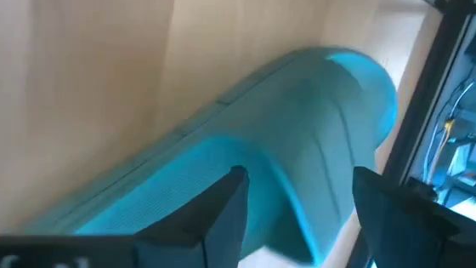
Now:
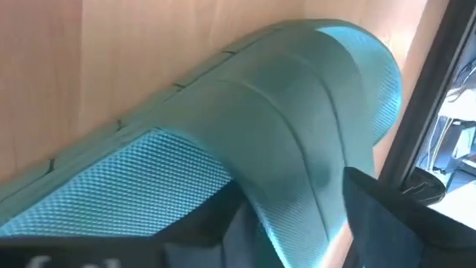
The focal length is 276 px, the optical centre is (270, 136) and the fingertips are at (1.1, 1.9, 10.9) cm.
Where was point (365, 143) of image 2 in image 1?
[368, 148]
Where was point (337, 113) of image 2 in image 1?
[347, 128]
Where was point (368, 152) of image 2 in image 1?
[371, 155]
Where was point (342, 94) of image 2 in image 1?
[351, 113]
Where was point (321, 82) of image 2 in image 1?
[335, 104]
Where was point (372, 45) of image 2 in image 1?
[373, 69]
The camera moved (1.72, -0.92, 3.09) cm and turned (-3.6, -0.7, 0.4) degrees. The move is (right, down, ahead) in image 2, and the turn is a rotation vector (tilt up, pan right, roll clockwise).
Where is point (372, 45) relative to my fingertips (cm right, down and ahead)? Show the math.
In image 1: (373, 69)
Lens distortion: small
With the camera's turn undone = (373, 69) rotated by (3.6, 0.7, -0.4) degrees = (378, 49)
Disparity in x = 378 − 372 = 6 px, too small to triangulate
Estimated depth ≈ 15.0 cm
Right of the camera = (x − centre x) × depth / focal length = (372 − 270) × 15.0 / 276 = 5.5 cm
Down from the camera = (y − centre y) × depth / focal length = (45 − 136) × 15.0 / 276 = -4.9 cm
Offset = (right, down, depth) − fingertips = (5.5, -4.9, 15.0) − (1.1, 1.9, 10.9) = (4.4, -6.8, 4.1) cm
Would closing now pinch that exact spot? no
